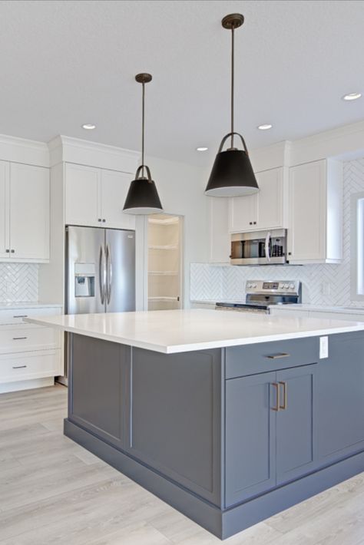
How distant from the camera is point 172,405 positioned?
2332 millimetres

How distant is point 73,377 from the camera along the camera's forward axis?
3.24m

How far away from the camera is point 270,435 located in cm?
222

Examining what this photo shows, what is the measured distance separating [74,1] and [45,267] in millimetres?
3205

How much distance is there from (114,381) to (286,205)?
3.06 m

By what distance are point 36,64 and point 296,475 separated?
3078mm

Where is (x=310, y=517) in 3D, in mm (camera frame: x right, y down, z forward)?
(629, 1199, 2150)

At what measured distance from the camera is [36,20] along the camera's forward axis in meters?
2.55

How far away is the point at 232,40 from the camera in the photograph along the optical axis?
2559 mm

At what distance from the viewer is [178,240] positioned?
5.98 m

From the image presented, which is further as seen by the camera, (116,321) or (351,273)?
(351,273)

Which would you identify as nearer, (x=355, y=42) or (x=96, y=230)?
(x=355, y=42)

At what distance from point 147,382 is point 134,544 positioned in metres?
0.82

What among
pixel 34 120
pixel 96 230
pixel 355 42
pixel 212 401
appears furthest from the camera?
pixel 96 230

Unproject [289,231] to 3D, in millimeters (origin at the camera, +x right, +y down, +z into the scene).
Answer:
(1212, -465, 4977)

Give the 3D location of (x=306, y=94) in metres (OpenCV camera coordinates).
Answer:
(1.00, -1.43, 3.55)

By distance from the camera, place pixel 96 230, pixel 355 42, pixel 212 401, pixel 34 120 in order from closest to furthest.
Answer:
pixel 212 401 < pixel 355 42 < pixel 34 120 < pixel 96 230

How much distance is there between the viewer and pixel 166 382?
238cm

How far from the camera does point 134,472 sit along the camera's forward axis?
2.54m

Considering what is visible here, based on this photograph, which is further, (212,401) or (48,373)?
(48,373)

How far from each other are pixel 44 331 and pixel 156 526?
9.87 feet

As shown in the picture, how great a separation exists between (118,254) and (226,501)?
3.45 metres

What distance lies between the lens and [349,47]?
2.82 metres
